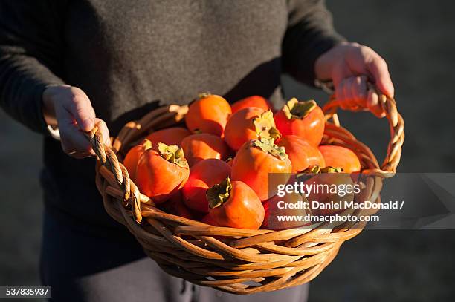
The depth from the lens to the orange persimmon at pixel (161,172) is 106.8 cm.
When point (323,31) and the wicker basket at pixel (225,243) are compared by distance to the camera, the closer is the wicker basket at pixel (225,243).
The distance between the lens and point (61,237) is 131.7 cm.
